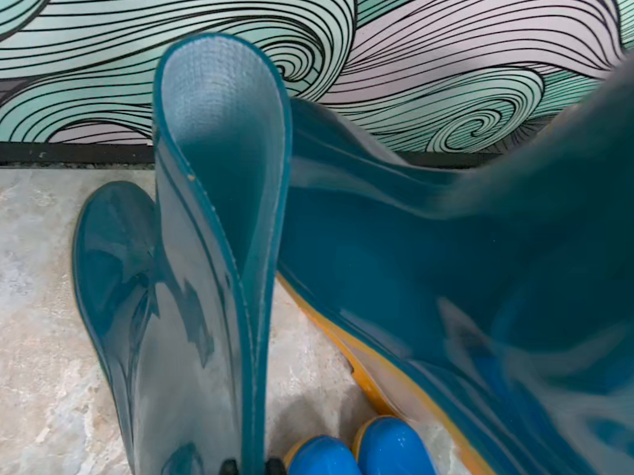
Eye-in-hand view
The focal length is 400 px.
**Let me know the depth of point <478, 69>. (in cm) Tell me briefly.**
From where the picture was taken, point <478, 69> is about 50.0cm away.

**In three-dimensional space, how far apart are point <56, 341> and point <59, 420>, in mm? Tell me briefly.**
Measured in 3D, the distance from point <56, 341> to point <59, 420> is 56mm.

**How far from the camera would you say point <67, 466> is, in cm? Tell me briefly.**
The camera sees point <67, 466> at a depth of 26.7cm.

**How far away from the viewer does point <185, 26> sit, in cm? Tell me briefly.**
Along the camera's viewing axis, point <185, 26> is 32.0cm out.

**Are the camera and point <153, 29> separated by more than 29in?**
Nope.

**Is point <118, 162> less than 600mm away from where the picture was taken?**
Yep.

